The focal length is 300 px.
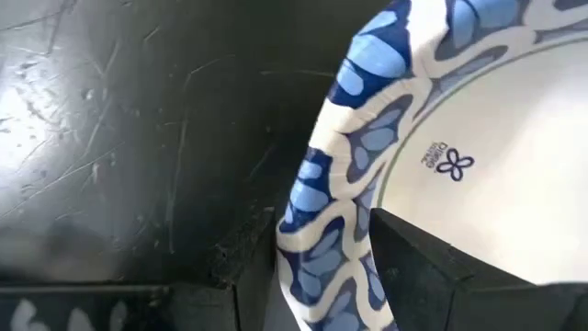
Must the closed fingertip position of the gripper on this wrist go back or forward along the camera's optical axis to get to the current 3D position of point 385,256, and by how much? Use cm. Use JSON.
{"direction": "back", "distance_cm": 2.1}

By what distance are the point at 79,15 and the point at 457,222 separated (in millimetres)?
190

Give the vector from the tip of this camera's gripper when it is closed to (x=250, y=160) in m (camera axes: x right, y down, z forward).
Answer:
(-0.032, -0.023, 0.029)

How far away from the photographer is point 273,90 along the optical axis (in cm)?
12.8

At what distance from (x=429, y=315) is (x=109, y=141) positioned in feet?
0.523

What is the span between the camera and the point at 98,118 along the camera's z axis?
14.8 centimetres

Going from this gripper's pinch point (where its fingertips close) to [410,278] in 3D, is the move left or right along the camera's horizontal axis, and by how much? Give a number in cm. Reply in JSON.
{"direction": "right", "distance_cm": 1.8}

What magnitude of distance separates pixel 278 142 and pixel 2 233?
19.5 cm

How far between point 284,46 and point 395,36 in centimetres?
6.0

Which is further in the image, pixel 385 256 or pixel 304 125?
pixel 304 125

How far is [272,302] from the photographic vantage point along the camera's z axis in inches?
6.43

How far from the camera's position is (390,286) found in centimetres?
8.6

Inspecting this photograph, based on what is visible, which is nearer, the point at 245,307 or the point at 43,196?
the point at 245,307

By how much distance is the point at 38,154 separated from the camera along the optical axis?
163 millimetres

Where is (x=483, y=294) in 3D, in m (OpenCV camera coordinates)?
(0.031, 0.021, 0.049)

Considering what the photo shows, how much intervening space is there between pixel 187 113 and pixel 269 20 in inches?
2.17

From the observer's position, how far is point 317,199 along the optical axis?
8.8 cm

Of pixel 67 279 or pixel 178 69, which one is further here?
pixel 67 279

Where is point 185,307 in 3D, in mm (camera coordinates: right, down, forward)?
(-14, 18, 38)

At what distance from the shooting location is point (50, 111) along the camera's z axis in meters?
0.152

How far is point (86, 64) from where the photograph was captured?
0.140m

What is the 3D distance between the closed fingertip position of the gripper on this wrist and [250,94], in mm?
63

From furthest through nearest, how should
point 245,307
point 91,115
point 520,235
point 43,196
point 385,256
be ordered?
point 43,196 > point 91,115 > point 520,235 > point 385,256 > point 245,307

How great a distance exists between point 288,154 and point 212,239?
0.063 metres

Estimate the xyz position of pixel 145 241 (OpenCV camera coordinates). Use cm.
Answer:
(-8.5, 4.1, 16.7)

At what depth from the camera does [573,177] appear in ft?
0.371

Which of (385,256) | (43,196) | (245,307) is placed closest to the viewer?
(245,307)
